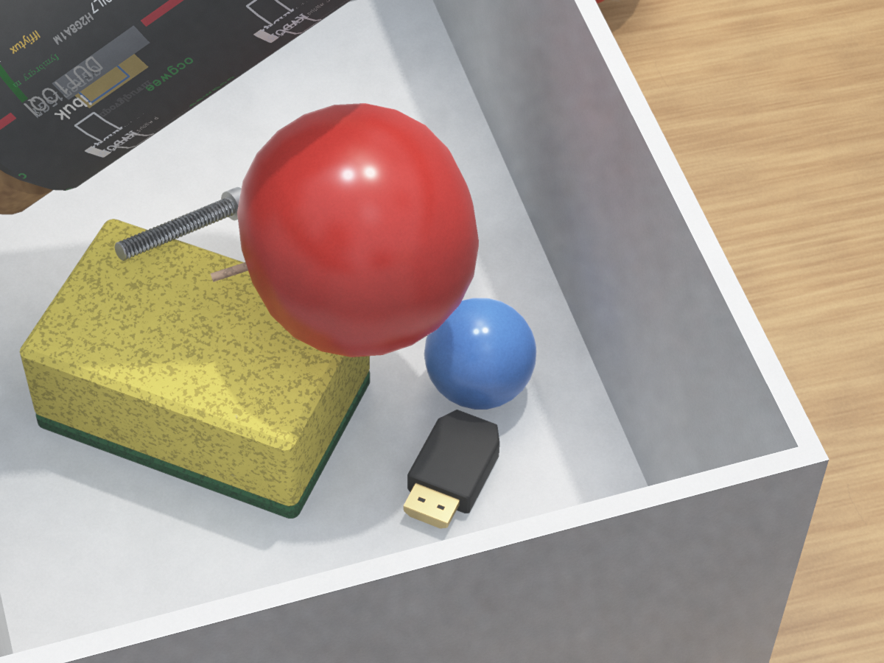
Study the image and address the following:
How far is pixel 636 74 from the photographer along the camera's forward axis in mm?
716

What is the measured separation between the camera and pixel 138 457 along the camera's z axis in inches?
23.94

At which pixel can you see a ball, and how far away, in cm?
(481, 354), 60.1 cm

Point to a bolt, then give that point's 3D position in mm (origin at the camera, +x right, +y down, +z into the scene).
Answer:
(180,225), at (-78, -31, 612)

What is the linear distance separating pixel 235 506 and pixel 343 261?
0.333 feet

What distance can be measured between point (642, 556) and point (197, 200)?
0.248 m

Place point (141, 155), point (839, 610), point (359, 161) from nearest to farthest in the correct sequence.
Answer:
1. point (359, 161)
2. point (839, 610)
3. point (141, 155)

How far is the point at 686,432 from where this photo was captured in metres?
0.561

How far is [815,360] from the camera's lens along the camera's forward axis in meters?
0.642

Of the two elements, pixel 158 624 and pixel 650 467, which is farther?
pixel 650 467

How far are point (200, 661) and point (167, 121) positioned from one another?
0.160m

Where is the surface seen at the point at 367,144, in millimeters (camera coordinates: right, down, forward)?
(-20, -50, 544)

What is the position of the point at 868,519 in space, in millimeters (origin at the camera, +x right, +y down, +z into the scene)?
(126, 56, 607)

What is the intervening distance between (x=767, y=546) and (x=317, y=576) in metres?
0.116

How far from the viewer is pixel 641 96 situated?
1.787ft

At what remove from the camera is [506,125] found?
672 millimetres

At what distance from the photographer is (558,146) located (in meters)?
0.618

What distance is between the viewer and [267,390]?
581 mm

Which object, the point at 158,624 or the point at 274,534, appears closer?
the point at 158,624
